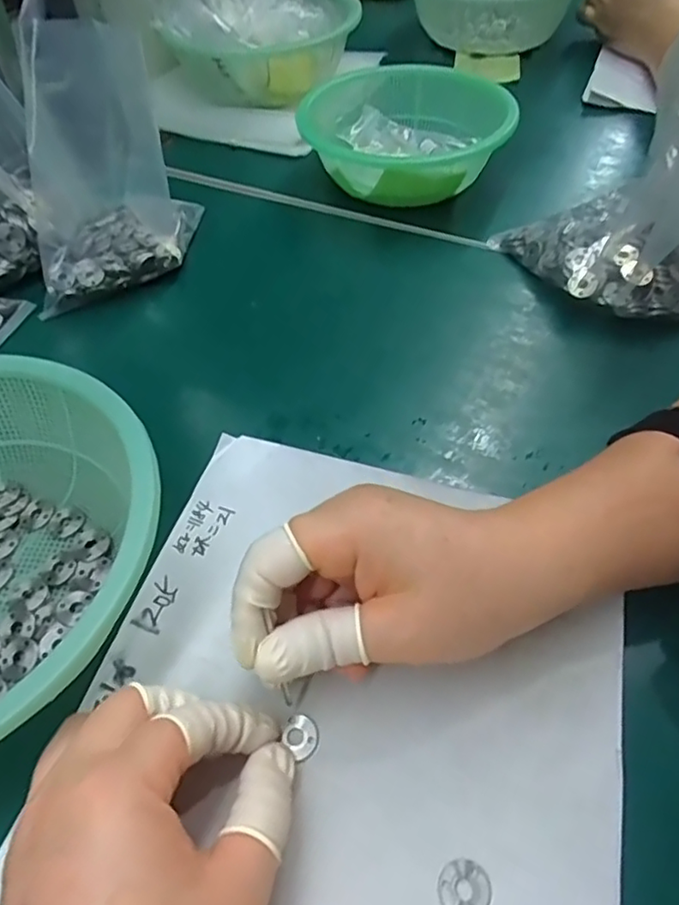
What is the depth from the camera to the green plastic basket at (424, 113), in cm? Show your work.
Opposite edges: (295, 121), (518, 121)
True size across the view ≈ 17.7 cm
Size in pixels = 518 - 295 = 223 px
Focal length ≈ 610 px
Distance from the camera = focal length × true size / size in pixels = 610 × 17.7 / 223 = 48.4 cm
